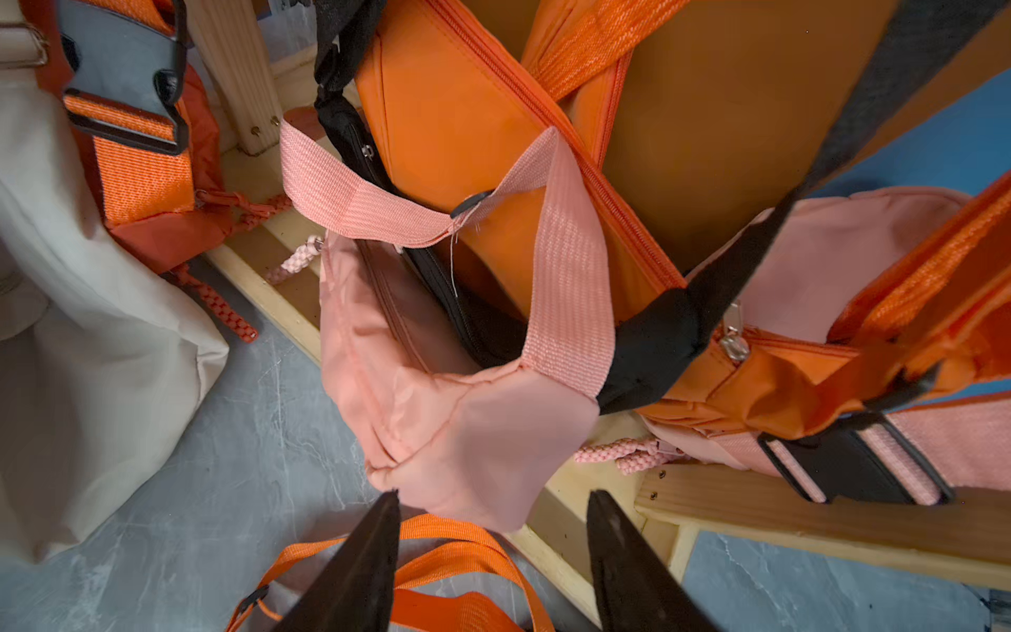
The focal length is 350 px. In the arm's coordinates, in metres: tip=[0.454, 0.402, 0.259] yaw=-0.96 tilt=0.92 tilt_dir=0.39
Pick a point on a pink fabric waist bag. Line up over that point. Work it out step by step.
Pink fabric waist bag: at (465, 427)
Going straight down, the gripper lands at: (464, 502)
Error right in the image ≈ -0.004 m
Error up in the image ≈ 0.024 m
Image right, in the arm's axes = (cos(yaw), sin(yaw)) = (cos(-0.96), sin(-0.96)) = (0.574, -0.819)
Image up, in the arm's axes = (-sin(yaw), cos(yaw)) = (0.819, 0.574)
Move = error right × image right + error up × image up = -0.004 × (0.574, -0.819) + 0.024 × (0.819, 0.574) = (0.017, 0.017) m
Target = tip + move = (0.454, 0.402) + (0.017, 0.017) = (0.471, 0.419) m
Length of the move = √(0.017² + 0.017²) = 0.024 m
Lined up before the move (within 0.02 m)? 0.024 ≥ 0.02, so no
